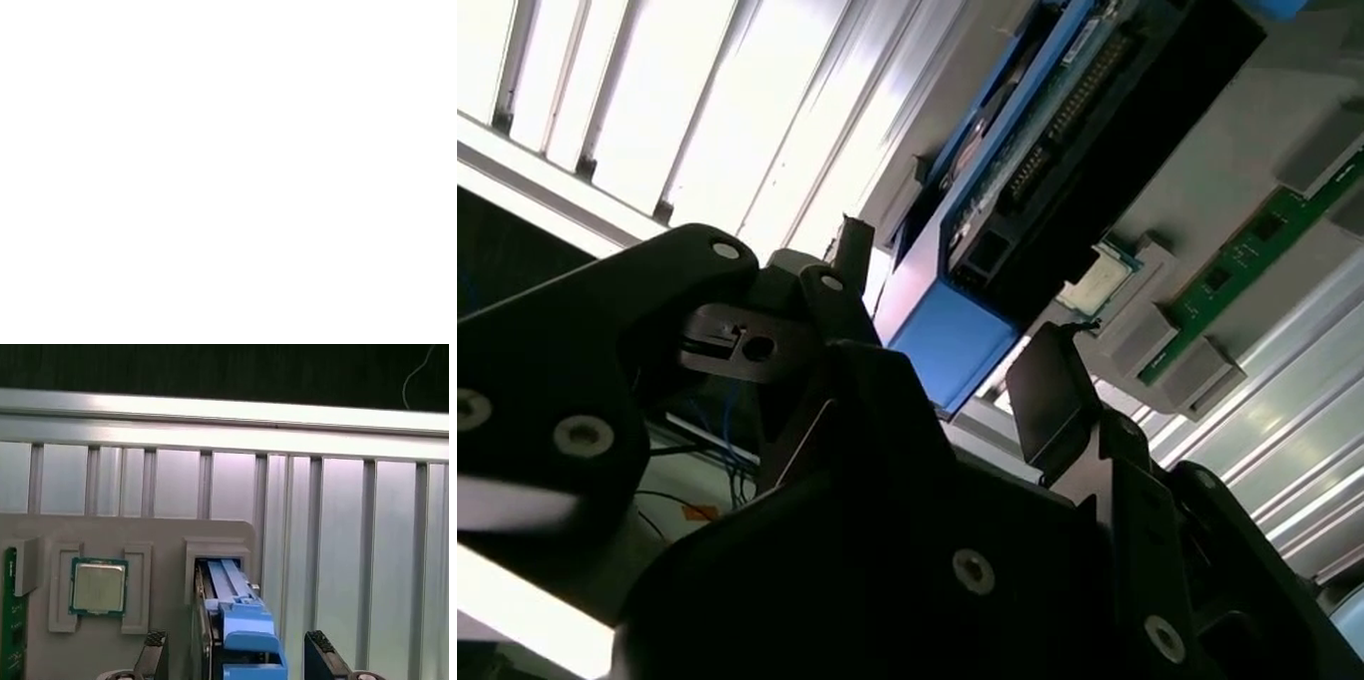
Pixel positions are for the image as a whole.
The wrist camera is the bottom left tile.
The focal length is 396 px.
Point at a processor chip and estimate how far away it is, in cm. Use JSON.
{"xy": [99, 586], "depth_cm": 25.6}
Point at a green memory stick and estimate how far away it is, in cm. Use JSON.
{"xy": [8, 631], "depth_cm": 24.3}
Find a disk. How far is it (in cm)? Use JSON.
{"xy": [242, 635], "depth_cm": 12.0}
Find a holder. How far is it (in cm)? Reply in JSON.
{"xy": [153, 536], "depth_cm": 27.0}
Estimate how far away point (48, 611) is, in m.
0.266
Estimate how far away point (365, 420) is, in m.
0.286
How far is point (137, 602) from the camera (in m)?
0.260
